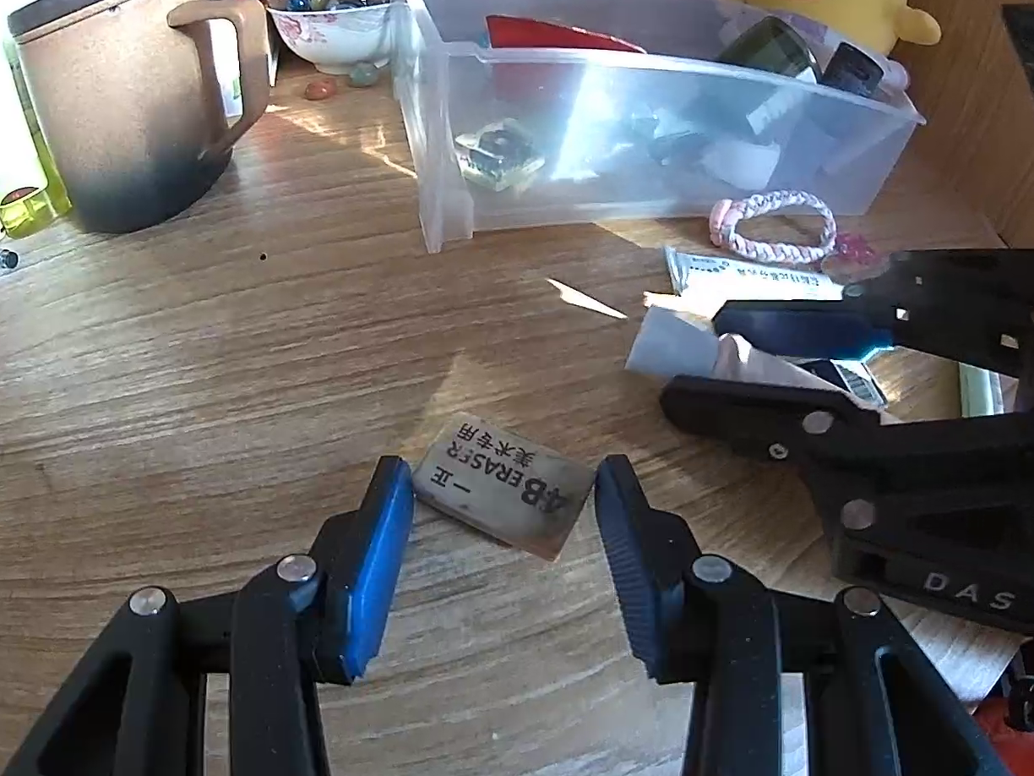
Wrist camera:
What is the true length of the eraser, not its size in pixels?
Lengthwise, the eraser comes in at around 39 mm.
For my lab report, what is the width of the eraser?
A grasp on the eraser requires a jaw opening of about 25 mm.
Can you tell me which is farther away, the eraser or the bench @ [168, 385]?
Of the two, the eraser and the bench, the farther is the bench.
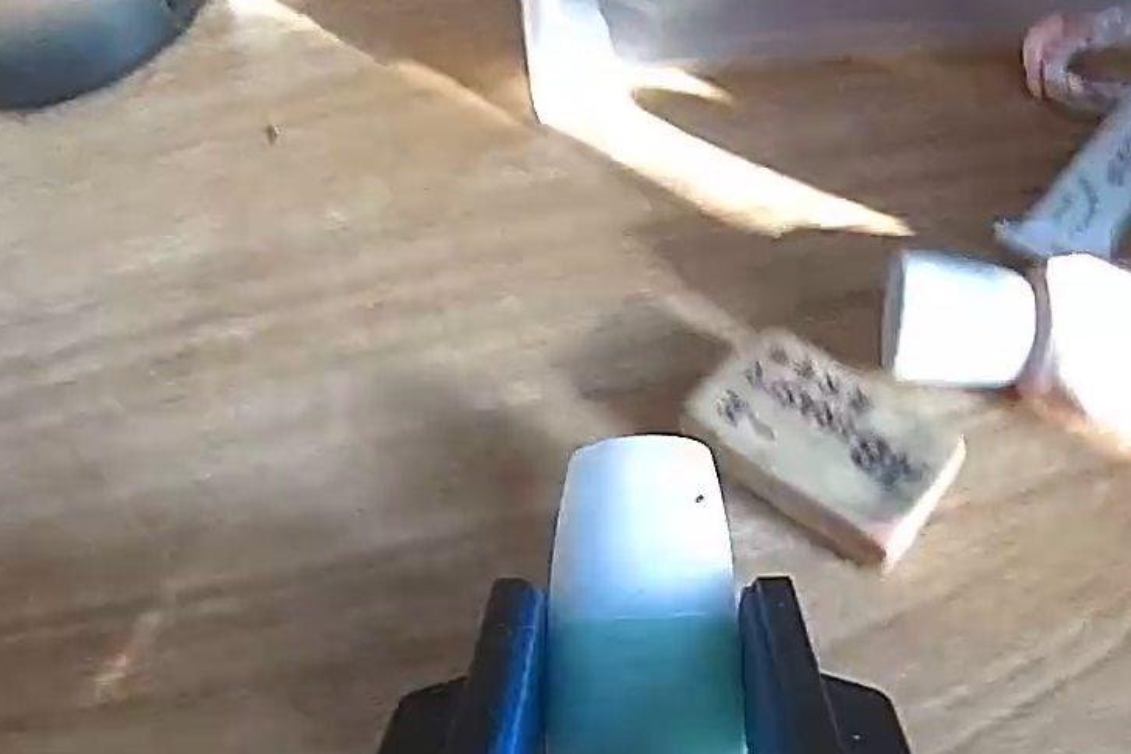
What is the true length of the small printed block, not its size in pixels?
Lengthwise, the small printed block comes in at around 40 mm.
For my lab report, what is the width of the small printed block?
A grasp on the small printed block requires a jaw opening of about 27 mm.
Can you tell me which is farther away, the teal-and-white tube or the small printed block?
Of the two, the teal-and-white tube and the small printed block, the farther is the small printed block.
